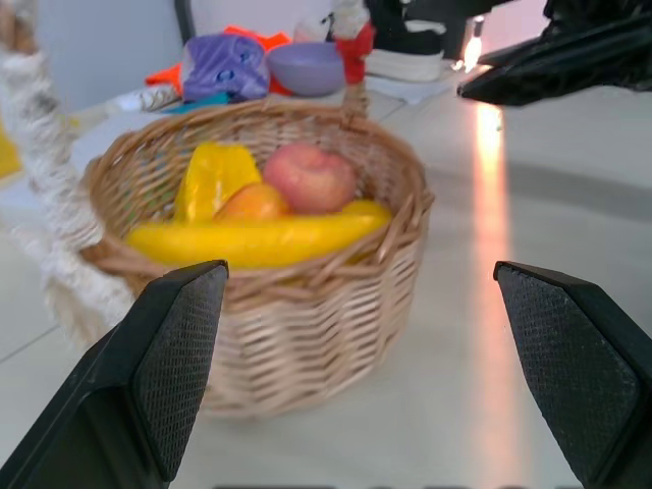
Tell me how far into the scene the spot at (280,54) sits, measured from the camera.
I'd say 64.7cm.
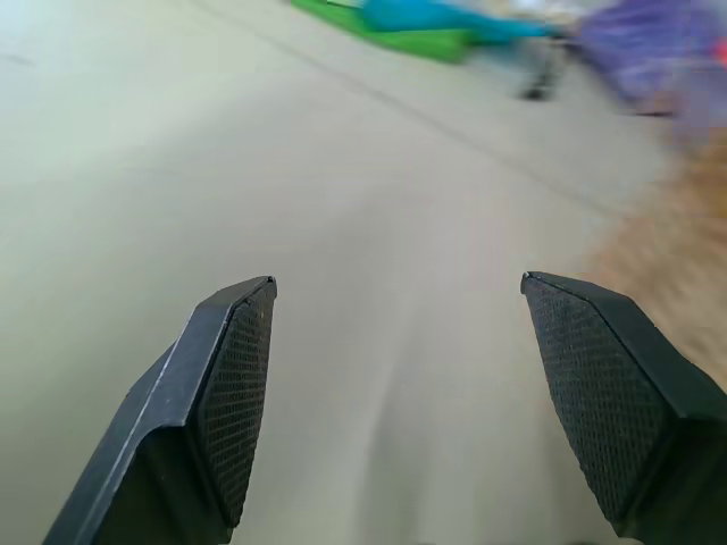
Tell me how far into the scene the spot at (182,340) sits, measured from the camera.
I'd say 6.9cm.
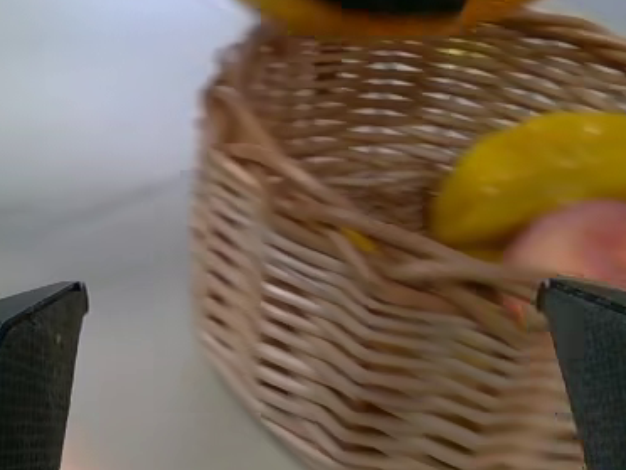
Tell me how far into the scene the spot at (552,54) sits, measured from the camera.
I'd say 30.1cm.
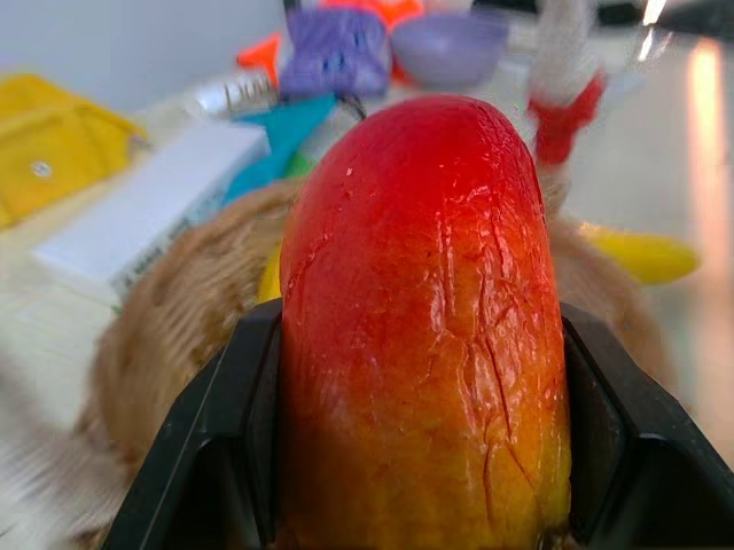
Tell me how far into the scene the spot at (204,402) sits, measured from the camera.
I'd say 6.4cm.
